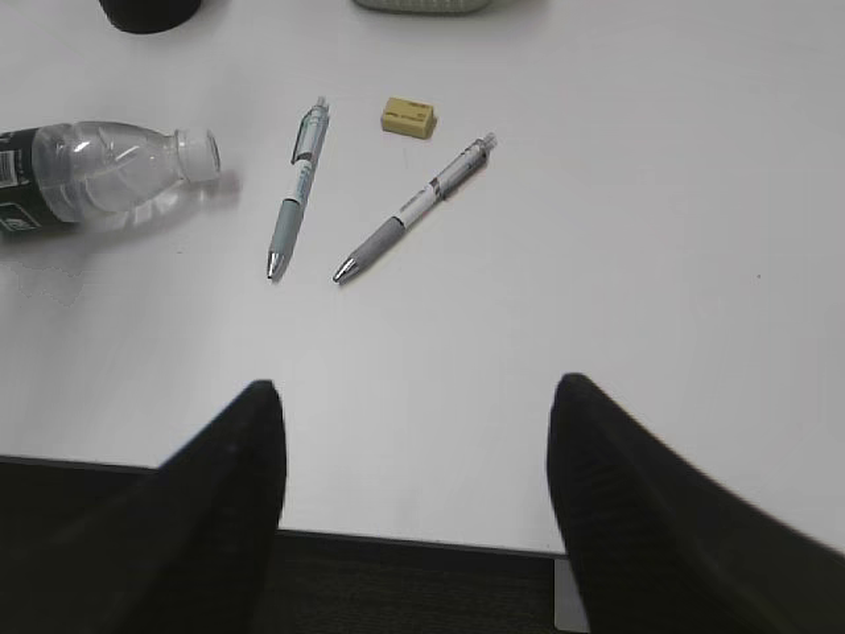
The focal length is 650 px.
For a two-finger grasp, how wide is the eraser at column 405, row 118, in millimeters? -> ~23 mm
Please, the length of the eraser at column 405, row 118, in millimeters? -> ~35 mm
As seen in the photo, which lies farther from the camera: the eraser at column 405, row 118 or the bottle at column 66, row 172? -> the eraser
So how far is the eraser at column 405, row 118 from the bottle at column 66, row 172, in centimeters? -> ~21 cm
